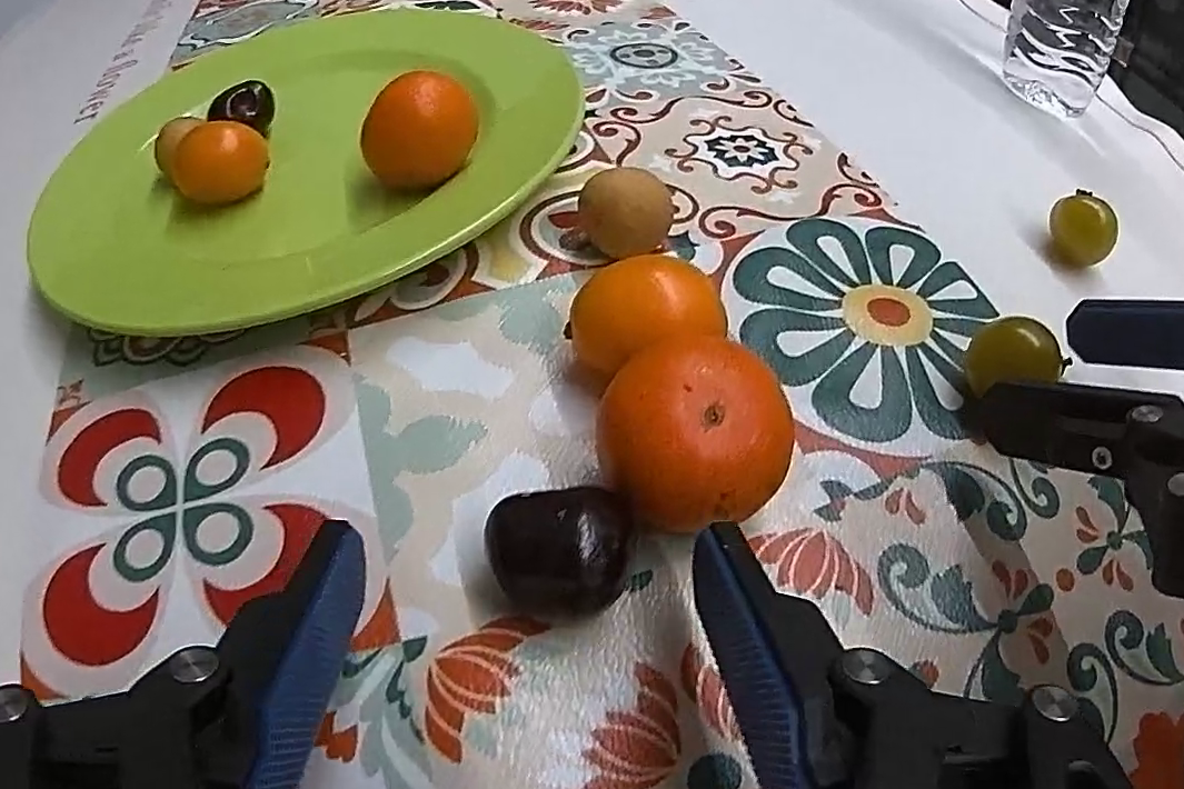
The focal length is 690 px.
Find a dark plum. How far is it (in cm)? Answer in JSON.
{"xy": [559, 548], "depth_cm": 12.0}
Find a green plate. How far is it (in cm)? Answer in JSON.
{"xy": [113, 272], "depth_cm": 19.1}
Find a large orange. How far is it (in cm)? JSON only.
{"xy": [696, 432], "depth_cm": 12.3}
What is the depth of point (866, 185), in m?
0.224
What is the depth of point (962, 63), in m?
0.309
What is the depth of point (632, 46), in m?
0.305
